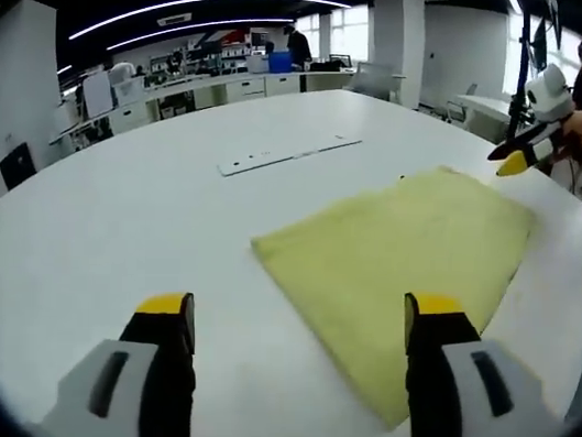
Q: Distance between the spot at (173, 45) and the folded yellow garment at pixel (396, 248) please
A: Around 6.66 m
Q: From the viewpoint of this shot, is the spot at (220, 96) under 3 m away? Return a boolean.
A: True
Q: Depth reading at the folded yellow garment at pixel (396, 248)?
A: Around 0.22 m
